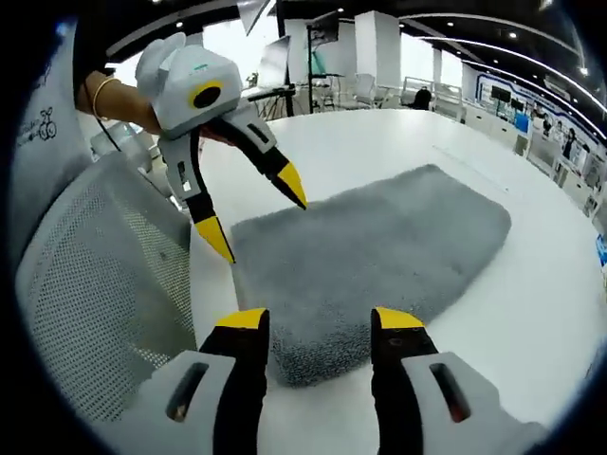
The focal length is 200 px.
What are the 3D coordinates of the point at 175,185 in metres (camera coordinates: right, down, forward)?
(-0.119, -0.031, 0.142)

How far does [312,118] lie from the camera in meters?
0.66

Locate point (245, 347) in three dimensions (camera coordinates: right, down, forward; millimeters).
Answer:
(-29, 53, 69)

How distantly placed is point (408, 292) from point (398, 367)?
0.13m

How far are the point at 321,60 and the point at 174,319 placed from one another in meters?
2.08

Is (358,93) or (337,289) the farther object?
(358,93)

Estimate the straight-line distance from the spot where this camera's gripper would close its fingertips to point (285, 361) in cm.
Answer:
6.5

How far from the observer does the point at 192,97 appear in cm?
10.1

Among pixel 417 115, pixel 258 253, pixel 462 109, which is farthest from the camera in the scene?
pixel 462 109

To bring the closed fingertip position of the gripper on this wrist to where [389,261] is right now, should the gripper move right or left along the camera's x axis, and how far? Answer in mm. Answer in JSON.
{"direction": "right", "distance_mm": 68}

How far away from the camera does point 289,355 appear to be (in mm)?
134

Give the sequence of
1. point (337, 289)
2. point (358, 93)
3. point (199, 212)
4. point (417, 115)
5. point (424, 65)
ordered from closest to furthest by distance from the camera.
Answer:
point (199, 212) < point (337, 289) < point (417, 115) < point (358, 93) < point (424, 65)

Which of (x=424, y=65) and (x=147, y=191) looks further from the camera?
(x=424, y=65)

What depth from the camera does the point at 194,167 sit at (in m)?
0.15

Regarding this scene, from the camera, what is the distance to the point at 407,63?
3.49 m

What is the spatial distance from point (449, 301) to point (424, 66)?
6192mm

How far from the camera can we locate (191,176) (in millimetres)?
147

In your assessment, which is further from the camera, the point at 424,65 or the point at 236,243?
the point at 424,65

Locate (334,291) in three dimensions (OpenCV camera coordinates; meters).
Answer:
(0.019, 0.065, 0.178)

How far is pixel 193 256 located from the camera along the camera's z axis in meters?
0.21

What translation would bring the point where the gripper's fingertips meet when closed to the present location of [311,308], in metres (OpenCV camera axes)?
(-0.013, 0.021, 0.039)

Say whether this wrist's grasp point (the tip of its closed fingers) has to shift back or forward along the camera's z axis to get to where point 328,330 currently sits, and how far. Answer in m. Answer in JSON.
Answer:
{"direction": "forward", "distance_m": 0.023}

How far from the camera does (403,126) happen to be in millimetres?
588

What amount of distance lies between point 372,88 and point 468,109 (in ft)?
5.37

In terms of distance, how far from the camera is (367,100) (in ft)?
9.36

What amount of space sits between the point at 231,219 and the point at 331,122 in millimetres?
504

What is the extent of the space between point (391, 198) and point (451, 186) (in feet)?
0.48
